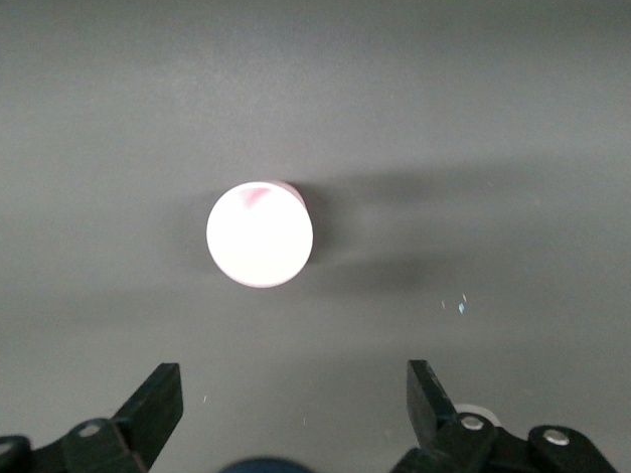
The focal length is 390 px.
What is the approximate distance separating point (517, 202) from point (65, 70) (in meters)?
0.409

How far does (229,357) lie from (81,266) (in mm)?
172

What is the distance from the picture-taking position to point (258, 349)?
399 mm

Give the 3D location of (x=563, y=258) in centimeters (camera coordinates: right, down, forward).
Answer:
(23.3, 2.0, 36.1)

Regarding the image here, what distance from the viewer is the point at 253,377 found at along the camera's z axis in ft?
1.341

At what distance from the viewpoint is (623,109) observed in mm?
323

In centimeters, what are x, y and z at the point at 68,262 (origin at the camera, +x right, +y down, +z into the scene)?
(-24.0, 2.5, 37.9)

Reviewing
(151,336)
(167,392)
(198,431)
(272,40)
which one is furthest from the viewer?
(198,431)

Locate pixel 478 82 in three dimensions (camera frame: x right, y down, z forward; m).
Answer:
(0.136, -0.128, 0.321)

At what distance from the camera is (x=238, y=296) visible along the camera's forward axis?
1.258ft

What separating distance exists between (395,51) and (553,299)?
0.275m

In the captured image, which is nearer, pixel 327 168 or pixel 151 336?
pixel 327 168

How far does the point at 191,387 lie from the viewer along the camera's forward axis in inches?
16.33

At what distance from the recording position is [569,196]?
34.5 centimetres

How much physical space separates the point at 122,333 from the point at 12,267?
0.400ft

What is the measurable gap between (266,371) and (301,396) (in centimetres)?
4.7

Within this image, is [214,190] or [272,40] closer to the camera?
[272,40]

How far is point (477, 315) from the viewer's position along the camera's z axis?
0.380 metres

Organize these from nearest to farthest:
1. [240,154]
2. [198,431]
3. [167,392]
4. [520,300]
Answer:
[167,392] → [240,154] → [520,300] → [198,431]

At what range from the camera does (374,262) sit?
0.369m

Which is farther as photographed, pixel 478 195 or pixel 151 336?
pixel 151 336

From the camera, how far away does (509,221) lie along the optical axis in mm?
353

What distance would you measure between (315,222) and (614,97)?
0.273 metres
